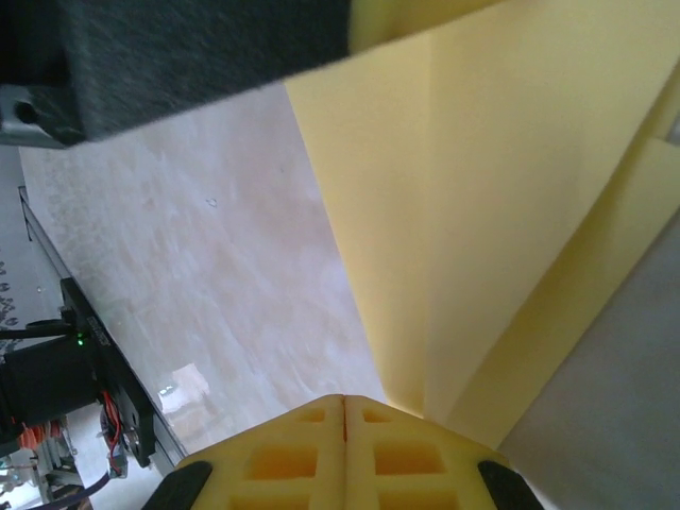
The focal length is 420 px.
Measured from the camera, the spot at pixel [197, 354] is 20.6 cm away.
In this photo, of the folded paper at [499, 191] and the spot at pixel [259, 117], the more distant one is the spot at pixel [259, 117].
